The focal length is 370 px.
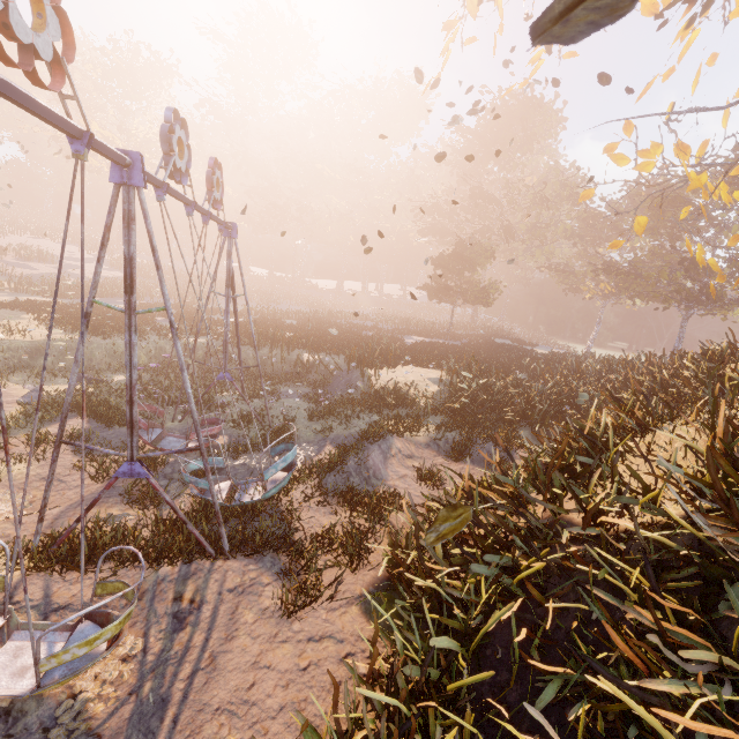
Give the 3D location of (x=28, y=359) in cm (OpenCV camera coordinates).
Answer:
(-1415, -41, 1533)

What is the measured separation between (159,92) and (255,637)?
66095 millimetres

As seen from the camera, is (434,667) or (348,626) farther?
(348,626)

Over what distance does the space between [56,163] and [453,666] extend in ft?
337

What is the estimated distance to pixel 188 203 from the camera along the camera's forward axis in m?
7.09

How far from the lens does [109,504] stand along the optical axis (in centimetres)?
783

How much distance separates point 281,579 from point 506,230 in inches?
1561

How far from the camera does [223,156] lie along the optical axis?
53906mm

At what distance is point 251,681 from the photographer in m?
4.66

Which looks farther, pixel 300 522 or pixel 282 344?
pixel 282 344

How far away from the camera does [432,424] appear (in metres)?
13.6

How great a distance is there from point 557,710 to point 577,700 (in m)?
0.28

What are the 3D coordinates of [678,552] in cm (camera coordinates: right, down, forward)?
(330, 195, 395)

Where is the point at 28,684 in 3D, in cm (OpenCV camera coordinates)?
(-394, 363, 426)

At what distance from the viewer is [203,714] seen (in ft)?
14.1

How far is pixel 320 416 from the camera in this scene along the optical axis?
13898 mm

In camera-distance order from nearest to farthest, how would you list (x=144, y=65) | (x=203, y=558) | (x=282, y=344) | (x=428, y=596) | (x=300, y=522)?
1. (x=428, y=596)
2. (x=203, y=558)
3. (x=300, y=522)
4. (x=282, y=344)
5. (x=144, y=65)

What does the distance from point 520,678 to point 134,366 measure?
6.57 meters

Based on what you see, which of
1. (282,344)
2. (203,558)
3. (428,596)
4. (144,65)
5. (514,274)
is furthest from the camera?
(514,274)

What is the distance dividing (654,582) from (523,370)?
18891 millimetres

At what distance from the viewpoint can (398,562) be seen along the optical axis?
6012mm

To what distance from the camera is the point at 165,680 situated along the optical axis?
15.4ft

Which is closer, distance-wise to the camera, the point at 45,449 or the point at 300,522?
the point at 300,522
